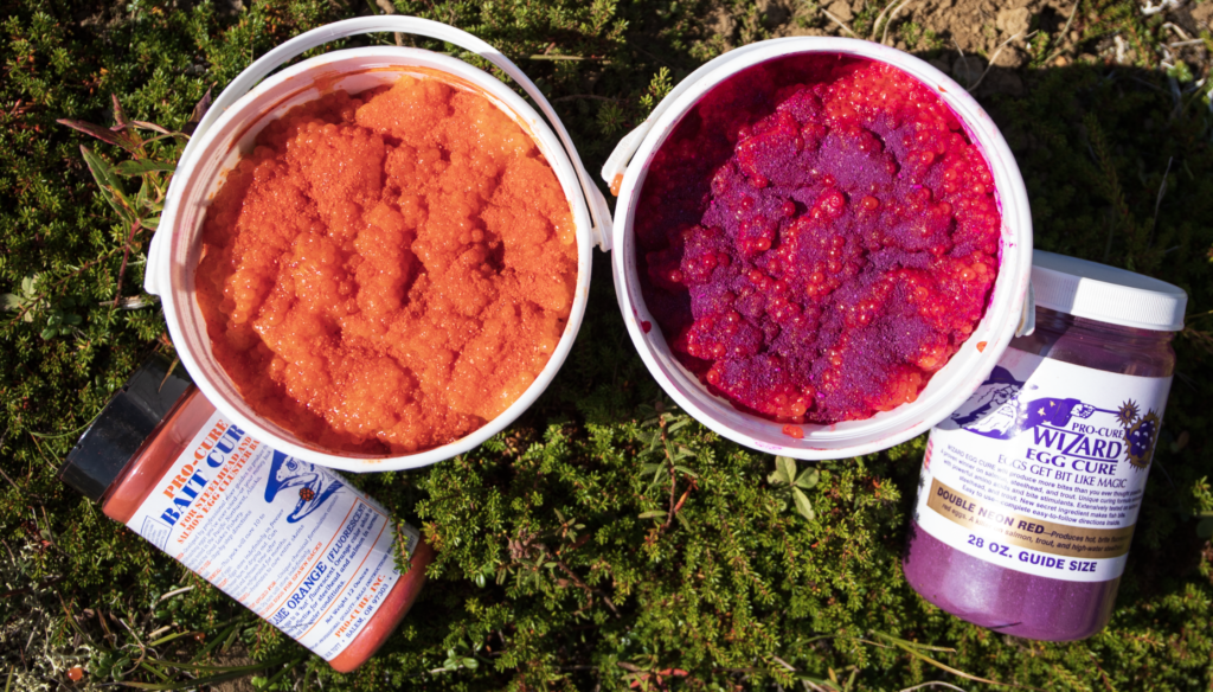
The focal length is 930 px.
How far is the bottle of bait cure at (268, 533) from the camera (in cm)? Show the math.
Edges: (102, 411), (402, 618)
Actual size ≈ 16.7 cm
Apparent size = √((402 - 102)² + (618 - 411)²) = 364 px
Depth = focal length × actual size / apparent size = 930 × 16.7 / 364 = 42.7 cm
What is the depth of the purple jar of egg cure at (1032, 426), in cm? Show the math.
Edges: (1089, 261), (993, 630)
Actual size ≈ 17.0 cm
Apparent size = √((1089 - 993)² + (630 - 261)²) = 381 px
Depth = focal length × actual size / apparent size = 930 × 17.0 / 381 = 41.5 cm
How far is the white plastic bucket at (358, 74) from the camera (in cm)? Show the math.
Edges: (152, 243), (607, 243)
Actual size ≈ 18.9 cm
Apparent size = 607 - 152 = 455 px
Depth = focal length × actual size / apparent size = 930 × 18.9 / 455 = 38.6 cm
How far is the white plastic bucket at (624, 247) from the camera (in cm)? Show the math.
Edges: (612, 247), (1033, 247)
Actual size ≈ 17.7 cm
Apparent size = 1033 - 612 = 421 px
Depth = focal length × actual size / apparent size = 930 × 17.7 / 421 = 39.1 cm
